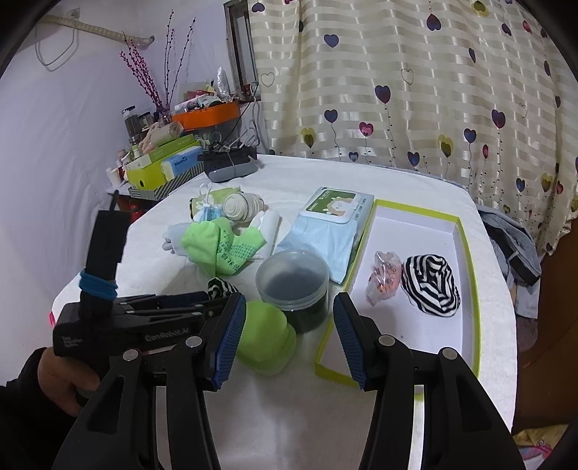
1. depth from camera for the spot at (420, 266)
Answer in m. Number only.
0.213
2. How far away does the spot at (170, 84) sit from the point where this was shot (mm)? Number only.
780
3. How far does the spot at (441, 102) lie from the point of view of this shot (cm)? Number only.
45.7
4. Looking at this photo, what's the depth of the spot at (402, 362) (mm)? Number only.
62
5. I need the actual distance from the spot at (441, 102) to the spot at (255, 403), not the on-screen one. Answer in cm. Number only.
82.1
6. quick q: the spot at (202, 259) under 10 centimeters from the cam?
no
